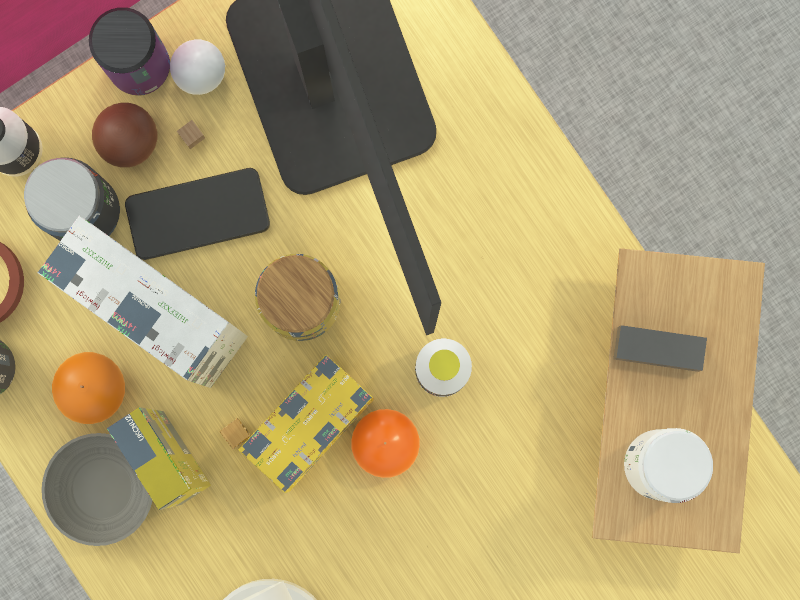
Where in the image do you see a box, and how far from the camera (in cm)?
(306,424), 183.3 cm

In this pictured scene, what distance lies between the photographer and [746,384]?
179.8cm

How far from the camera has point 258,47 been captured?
1.931 metres

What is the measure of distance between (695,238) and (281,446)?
41.93 inches

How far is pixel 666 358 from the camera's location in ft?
5.816

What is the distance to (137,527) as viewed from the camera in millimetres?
1867

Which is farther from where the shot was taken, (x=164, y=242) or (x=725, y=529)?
(x=164, y=242)

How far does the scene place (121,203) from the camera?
1928mm

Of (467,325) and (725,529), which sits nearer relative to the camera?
(725,529)

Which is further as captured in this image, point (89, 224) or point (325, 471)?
point (325, 471)

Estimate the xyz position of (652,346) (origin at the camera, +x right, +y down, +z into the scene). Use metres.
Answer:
(0.242, 0.045, 1.774)

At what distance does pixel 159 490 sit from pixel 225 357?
0.601 feet

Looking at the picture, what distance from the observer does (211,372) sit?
183.1 cm

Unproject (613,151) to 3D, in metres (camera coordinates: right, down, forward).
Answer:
(0.314, -0.218, 2.723)

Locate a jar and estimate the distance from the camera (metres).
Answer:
(668, 465), 1.658 metres

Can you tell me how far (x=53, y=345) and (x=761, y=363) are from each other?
118.2 cm

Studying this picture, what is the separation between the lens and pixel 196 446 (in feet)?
6.258

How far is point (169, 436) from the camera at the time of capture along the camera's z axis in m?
1.820

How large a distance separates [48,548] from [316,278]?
40.63 inches
